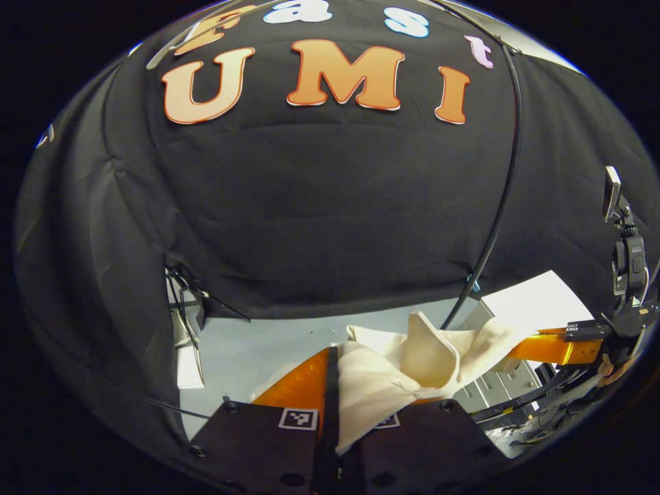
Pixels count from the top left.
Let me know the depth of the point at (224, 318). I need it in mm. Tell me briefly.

The z-distance from the camera to the point at (224, 318) is 1018 millimeters.

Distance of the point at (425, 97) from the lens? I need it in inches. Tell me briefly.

The point at (425, 97) has a depth from the camera of 19.6 inches.

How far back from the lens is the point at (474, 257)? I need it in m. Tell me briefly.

The z-distance from the camera to the point at (474, 257) is 0.896 meters.

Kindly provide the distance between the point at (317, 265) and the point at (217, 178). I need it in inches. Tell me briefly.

Measured in 3D, the distance from the point at (317, 265) to the point at (217, 178) is 21.8 inches.

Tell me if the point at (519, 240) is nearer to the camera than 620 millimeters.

No

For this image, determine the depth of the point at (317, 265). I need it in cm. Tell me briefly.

Along the camera's viewing axis, the point at (317, 265) is 92.1 centimeters out.

